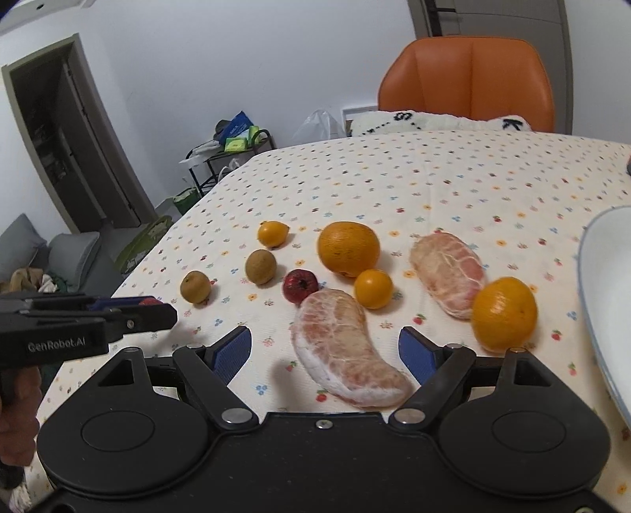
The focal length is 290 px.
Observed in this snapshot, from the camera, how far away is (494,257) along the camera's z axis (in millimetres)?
189

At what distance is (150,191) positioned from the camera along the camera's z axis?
239.5cm

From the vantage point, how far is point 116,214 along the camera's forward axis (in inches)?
100.15

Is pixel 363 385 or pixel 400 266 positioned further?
pixel 400 266

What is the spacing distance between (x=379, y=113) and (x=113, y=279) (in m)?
1.416

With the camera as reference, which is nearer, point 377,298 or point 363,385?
point 363,385

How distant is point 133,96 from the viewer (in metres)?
1.800

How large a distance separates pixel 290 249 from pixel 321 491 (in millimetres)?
230

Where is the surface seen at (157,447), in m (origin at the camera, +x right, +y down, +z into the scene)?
(-0.032, 0.035, 0.041)

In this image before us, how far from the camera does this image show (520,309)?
0.120 meters

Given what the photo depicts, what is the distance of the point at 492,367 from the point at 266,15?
1897 millimetres

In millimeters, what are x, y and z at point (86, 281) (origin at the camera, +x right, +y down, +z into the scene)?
(-1198, 104, 1122)

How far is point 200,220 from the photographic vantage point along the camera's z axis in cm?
36.4

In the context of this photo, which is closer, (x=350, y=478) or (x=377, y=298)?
(x=350, y=478)

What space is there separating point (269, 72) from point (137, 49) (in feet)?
4.028

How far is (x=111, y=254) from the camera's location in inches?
88.11

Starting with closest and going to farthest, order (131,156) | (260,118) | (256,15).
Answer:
(256,15)
(260,118)
(131,156)

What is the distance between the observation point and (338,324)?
16.7 cm

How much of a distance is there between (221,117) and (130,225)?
1.630 meters

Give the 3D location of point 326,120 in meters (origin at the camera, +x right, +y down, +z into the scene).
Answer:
(0.008, -0.742, 1.439)

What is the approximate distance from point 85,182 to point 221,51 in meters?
2.361

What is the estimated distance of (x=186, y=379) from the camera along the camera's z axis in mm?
69

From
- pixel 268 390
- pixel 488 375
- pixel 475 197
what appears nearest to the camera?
pixel 488 375
